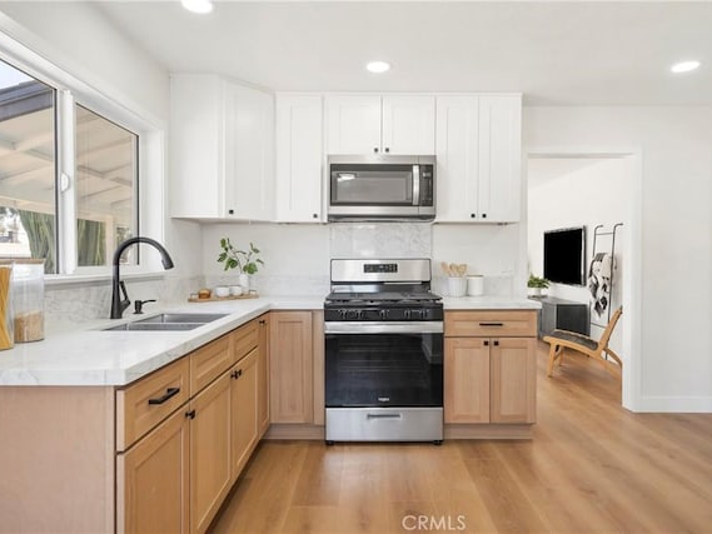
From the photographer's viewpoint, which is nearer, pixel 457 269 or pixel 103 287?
pixel 103 287

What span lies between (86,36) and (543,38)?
2.30 meters

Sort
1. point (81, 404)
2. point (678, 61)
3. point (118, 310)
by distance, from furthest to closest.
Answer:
point (678, 61) → point (118, 310) → point (81, 404)

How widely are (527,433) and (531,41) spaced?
243cm

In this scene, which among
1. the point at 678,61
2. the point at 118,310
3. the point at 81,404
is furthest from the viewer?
the point at 678,61

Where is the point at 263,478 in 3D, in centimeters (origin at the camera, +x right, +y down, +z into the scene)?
(-51, 117, 228)

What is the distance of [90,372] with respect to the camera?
3.60 feet

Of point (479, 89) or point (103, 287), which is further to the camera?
point (479, 89)

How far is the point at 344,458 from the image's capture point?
250 cm

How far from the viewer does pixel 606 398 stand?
3486mm

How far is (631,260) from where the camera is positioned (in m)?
3.23

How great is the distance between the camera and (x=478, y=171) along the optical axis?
9.72 ft

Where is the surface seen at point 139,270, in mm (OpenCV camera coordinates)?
(-1301, 23, 2499)

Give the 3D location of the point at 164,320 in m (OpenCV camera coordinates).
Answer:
(-1.07, 0.30, 2.32)

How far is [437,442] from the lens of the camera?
2662mm

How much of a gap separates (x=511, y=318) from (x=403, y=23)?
1.86 metres

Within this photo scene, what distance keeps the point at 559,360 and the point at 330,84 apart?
3.67 m

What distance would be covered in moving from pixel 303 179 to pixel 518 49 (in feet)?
5.27

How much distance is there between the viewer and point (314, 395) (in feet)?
8.91

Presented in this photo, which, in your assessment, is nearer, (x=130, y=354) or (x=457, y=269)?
(x=130, y=354)

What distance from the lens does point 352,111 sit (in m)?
2.96

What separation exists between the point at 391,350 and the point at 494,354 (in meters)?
0.69

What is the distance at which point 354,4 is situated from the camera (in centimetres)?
193
